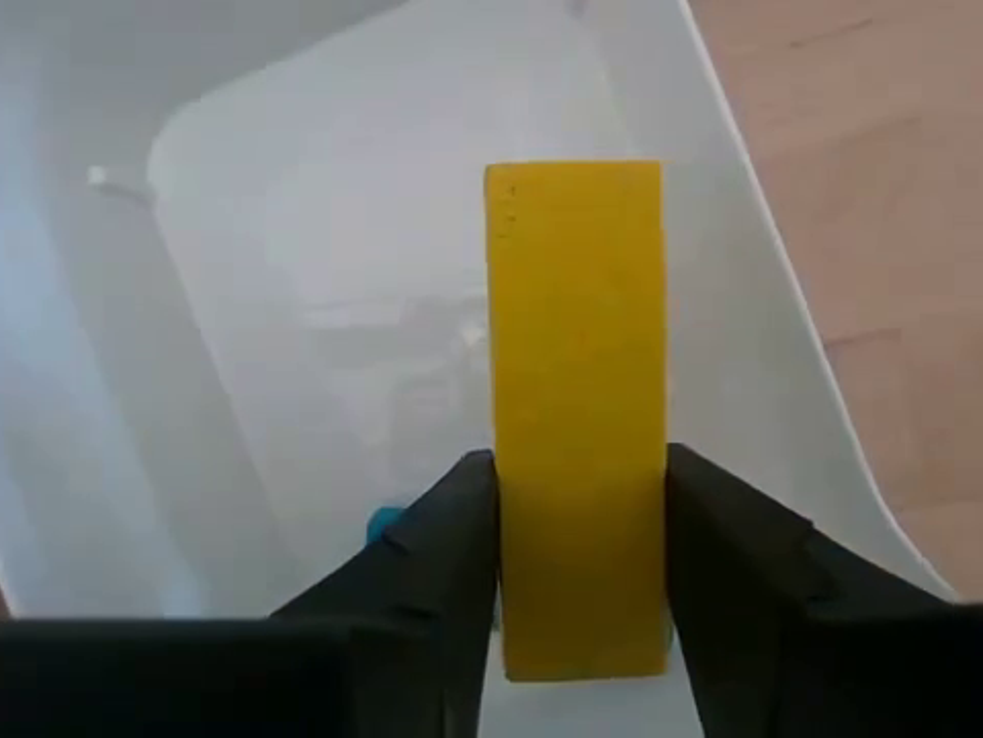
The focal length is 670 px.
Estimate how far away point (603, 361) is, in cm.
9.2
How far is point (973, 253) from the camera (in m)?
0.167
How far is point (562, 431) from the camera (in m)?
0.092
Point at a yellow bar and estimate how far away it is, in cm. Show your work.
Location: (574, 214)
Edges: (573, 162), (588, 678)
Apparent span = √((588 - 573)² + (678 - 162)²) = 516 px
Actual span ≈ 7.2 cm
Depth = focal length · actual span / apparent span = 670 · 7.2 / 516 = 9.3 cm
